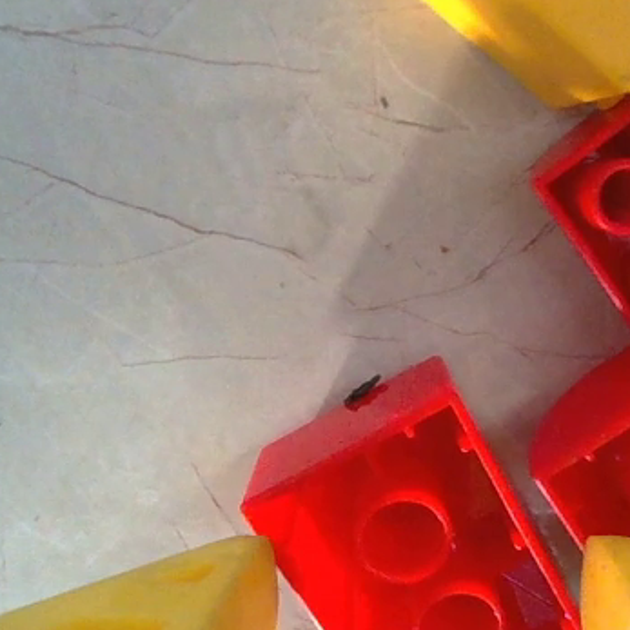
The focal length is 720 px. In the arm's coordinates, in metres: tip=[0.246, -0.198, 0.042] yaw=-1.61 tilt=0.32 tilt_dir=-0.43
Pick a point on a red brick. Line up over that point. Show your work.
Red brick: at (434, 567)
Spot straight below the gripper: (425, 559)
Error right in the picture ≈ 0.001 m
Error up in the picture ≈ -0.001 m
Picture right, in the arm's axes = (cos(yaw), sin(yaw)) = (cos(-1.61), sin(-1.61)) = (-0.039, -0.999)
Picture up, in the arm's axes = (-sin(yaw), cos(yaw)) = (0.999, -0.039)
Move = error right · picture right + error up · picture up = 0.001 · (-0.039, -0.999) + (-0.001) · (0.999, -0.039) = (-0.001, -0.001) m
New position = tip + move = (0.246, -0.198) + (-0.001, -0.001) = (0.245, -0.199) m
Distance to move = √((-0.001)² + (-0.001)²) = 0.001 m
Already lined up (within 0.02 m)? 0.001 < 0.02, so yes
